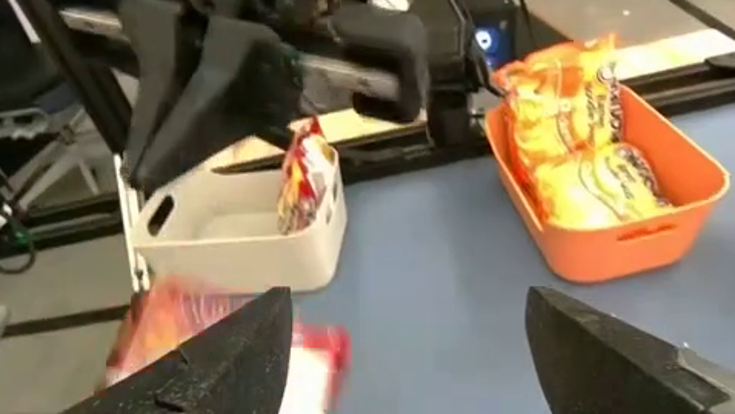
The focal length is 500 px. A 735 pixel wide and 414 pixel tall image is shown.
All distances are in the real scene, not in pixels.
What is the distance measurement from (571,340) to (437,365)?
322 mm

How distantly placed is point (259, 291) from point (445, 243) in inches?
7.45

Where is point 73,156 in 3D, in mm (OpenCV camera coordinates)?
(-1357, -233, 2323)

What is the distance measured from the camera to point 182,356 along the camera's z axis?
74 millimetres

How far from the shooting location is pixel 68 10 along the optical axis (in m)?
0.240

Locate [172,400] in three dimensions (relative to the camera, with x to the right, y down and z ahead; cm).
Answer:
(-2.4, 2.4, 6.1)

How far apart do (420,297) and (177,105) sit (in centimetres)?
29.7

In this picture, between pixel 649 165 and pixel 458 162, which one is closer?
pixel 649 165

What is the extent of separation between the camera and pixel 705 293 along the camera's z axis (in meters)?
0.387

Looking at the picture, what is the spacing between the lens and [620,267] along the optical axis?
0.392 meters

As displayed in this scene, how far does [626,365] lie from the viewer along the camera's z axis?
2.77 inches

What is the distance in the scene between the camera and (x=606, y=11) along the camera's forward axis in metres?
2.722

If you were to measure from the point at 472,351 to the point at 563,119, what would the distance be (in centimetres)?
24.3

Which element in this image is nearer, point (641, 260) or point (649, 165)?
point (641, 260)

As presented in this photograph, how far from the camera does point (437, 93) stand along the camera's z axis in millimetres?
550

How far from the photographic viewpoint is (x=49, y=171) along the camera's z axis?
7.596 ft

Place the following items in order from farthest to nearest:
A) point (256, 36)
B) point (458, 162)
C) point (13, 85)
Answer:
point (13, 85) > point (458, 162) > point (256, 36)

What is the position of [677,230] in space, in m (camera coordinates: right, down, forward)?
(0.233, 0.017, 0.371)

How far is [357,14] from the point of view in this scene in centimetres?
20.7

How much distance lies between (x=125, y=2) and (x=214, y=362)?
19.4cm

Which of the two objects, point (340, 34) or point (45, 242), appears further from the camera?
point (45, 242)

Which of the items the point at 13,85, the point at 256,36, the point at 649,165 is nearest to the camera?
the point at 256,36

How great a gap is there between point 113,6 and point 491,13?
5.425 ft
